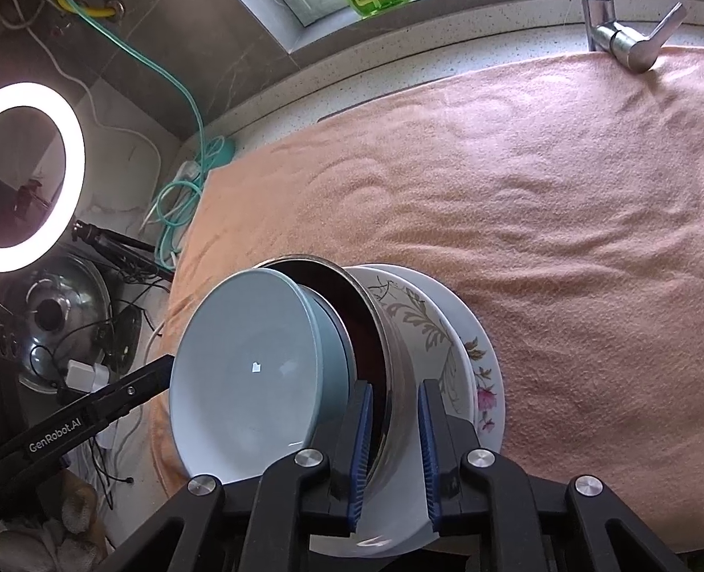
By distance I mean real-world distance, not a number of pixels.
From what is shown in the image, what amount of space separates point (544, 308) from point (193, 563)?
0.219 metres

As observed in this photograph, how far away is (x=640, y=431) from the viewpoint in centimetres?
13.9

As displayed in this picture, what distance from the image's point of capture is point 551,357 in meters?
0.185

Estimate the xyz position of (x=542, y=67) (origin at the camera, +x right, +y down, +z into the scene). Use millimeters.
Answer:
(187, -231, 273)

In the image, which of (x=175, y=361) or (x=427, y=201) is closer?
(x=175, y=361)

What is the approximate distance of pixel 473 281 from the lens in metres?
0.231

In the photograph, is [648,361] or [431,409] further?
[648,361]

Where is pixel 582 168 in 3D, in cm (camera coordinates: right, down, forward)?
(17.2, -9.2, 21.5)

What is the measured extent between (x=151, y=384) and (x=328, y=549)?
14.1cm

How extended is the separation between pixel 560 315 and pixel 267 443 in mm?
182

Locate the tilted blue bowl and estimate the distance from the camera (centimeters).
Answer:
[256, 371], 15.9 centimeters

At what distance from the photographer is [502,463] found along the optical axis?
0.229 ft

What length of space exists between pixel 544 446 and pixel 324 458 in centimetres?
15.8

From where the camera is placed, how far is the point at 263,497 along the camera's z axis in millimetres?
63

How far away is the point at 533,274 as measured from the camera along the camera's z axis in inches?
8.15

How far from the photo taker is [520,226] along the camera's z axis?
0.750 feet

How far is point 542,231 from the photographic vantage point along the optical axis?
0.220 metres

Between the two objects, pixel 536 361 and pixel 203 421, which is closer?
pixel 203 421
